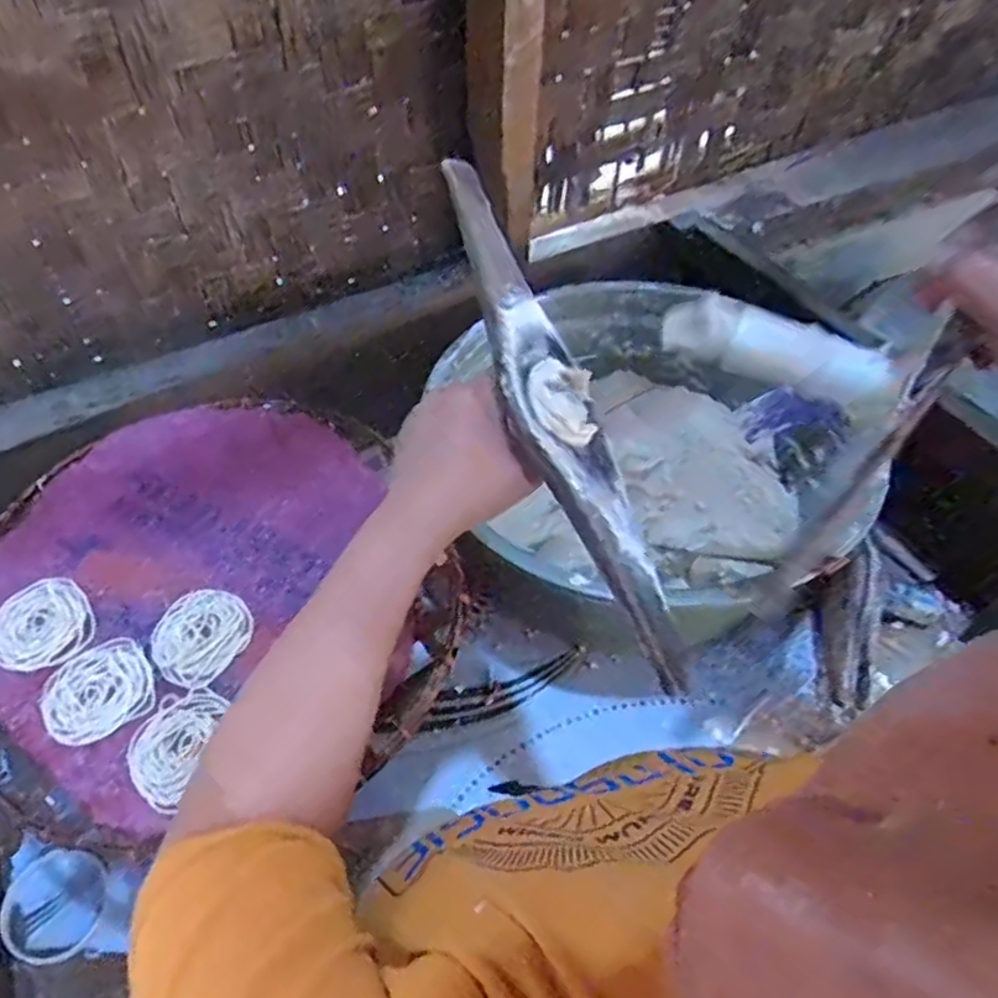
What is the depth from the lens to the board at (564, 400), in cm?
38.2
